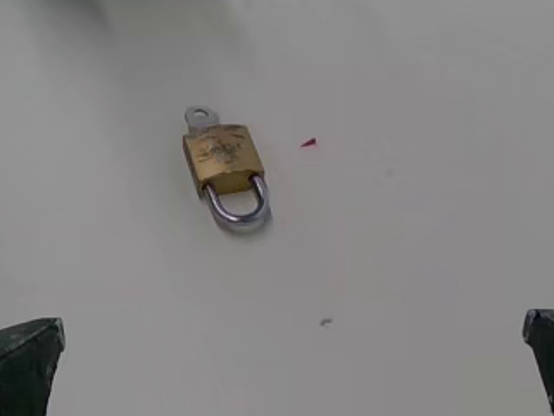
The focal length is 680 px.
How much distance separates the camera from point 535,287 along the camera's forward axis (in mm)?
217

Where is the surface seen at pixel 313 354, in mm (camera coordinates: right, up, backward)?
(11, -43, -197)

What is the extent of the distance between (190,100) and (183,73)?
0.01 metres

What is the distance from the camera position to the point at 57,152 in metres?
0.23

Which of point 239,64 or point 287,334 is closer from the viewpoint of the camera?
point 287,334

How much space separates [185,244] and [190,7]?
0.12 m

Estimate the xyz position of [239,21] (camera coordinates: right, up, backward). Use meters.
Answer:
(-0.016, 0.076, -0.287)

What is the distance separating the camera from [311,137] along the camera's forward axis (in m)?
0.25

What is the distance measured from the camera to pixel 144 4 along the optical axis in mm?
289

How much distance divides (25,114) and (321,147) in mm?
108

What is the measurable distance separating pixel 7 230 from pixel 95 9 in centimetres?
11.4

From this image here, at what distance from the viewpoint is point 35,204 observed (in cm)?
22.1

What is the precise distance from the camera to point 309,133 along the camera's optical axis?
25.1 centimetres

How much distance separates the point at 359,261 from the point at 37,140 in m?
0.12

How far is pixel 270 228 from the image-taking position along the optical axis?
0.22 meters

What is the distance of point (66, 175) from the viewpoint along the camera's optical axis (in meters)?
0.23

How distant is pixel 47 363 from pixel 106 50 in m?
0.20

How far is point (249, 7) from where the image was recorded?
0.29m

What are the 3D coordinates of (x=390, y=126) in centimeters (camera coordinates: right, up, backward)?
(4.1, 2.9, -25.6)
